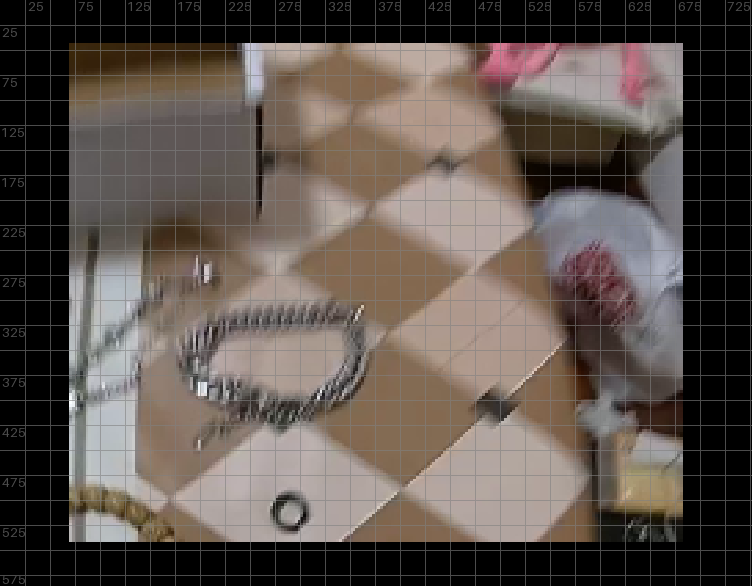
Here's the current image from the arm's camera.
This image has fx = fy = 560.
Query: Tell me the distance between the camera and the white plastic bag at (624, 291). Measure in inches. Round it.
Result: 23
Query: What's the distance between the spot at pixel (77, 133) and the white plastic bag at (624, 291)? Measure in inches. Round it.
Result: 22
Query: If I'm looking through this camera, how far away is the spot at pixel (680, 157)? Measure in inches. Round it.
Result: 29
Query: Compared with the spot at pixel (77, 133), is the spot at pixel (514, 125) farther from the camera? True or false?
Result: True
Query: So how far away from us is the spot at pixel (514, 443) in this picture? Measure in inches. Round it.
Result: 8
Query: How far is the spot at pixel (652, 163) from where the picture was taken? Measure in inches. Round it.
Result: 31
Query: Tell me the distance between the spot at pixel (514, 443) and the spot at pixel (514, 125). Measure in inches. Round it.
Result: 25
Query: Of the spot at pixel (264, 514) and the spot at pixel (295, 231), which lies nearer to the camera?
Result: spot at pixel (264, 514)
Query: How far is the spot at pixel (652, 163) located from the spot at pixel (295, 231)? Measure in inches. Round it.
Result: 30
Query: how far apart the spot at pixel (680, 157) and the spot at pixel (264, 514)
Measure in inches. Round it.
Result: 31
